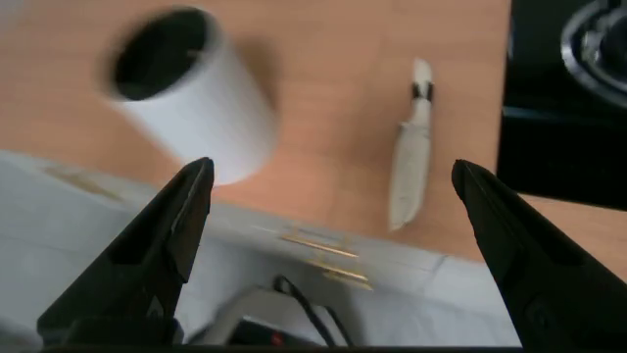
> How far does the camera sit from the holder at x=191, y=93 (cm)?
33.9 cm.
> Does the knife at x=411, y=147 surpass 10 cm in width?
No.
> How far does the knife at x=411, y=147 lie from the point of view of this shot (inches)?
18.1 in.
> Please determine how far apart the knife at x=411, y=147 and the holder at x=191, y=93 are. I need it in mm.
301 mm.
